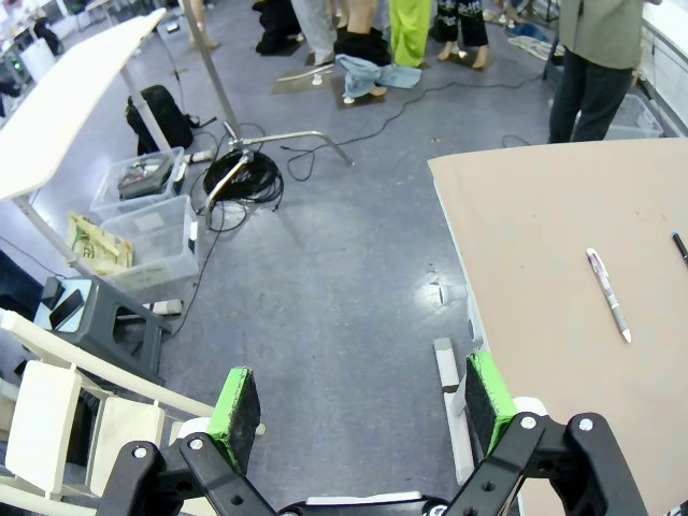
(1) Tell me the distance from the camera to the spot at pixel (584, 126). In m, please. Number only.
Solution: 1.29
(2) Between the spot at pixel (596, 173) and the spot at pixel (584, 126), how far is it, in m? Number only.
Solution: 1.01
(3) does the spot at pixel (113, 116) exceed 5 m in distance from the camera
Write 1 for yes and 0 for no.
Solution: 0
(4) What's the range from the camera to the spot at pixel (143, 335), in m? Number only.
Solution: 1.36
(5) Is the spot at pixel (596, 173) set back farther from the camera than the spot at pixel (177, 287)? Write 1 for yes and 0 for no.
Solution: 0
